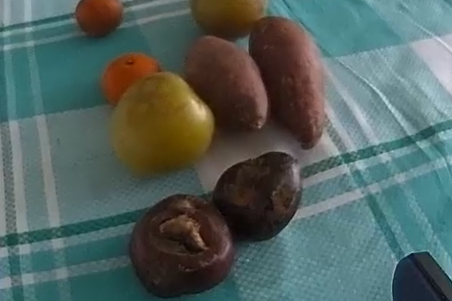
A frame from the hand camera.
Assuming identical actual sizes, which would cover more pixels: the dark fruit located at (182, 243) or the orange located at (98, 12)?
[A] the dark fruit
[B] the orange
A
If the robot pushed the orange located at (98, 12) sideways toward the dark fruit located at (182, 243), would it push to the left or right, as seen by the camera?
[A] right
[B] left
A
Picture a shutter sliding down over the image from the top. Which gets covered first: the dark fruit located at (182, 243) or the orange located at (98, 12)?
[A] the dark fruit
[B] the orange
B
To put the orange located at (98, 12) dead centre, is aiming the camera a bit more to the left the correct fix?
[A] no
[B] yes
B
